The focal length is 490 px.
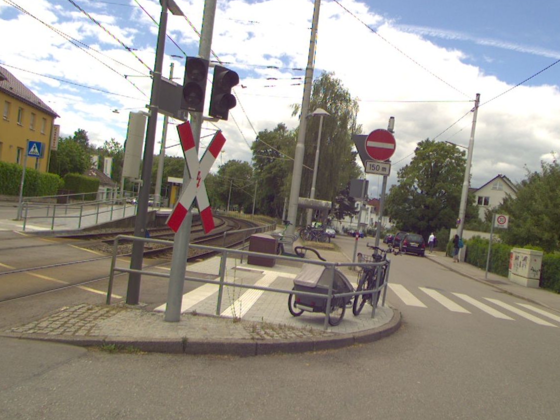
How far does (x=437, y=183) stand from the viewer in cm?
5740

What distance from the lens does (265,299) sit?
333 inches

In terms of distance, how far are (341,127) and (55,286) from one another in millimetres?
38503

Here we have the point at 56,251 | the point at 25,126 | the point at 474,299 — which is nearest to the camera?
the point at 56,251

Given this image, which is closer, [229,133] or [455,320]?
[229,133]

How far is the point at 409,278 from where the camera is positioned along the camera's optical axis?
17427 mm

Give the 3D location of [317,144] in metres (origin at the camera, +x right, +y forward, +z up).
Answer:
(3.52, 44.64, 5.69)

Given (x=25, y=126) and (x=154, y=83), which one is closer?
(x=154, y=83)

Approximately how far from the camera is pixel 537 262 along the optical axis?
1959 centimetres

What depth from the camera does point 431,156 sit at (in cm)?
5865

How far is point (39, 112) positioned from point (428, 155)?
41.7m

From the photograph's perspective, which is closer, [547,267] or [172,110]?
[172,110]

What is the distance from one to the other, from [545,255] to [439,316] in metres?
14.4

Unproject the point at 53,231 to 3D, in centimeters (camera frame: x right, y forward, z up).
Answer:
(-802, 1838, -76)

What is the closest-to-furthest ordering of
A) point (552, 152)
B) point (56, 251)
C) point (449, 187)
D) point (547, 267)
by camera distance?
point (56, 251), point (547, 267), point (552, 152), point (449, 187)

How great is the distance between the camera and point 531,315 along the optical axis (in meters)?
12.1

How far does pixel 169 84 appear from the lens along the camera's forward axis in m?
7.35

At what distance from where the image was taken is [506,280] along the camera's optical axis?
21769 mm

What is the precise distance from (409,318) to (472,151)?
27507 mm

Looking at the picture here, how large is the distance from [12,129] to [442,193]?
46308 millimetres

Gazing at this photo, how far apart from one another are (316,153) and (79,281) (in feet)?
122

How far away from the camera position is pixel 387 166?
30.8ft

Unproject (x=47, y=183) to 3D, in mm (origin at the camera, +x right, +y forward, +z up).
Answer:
(-20312, 45418, 2241)
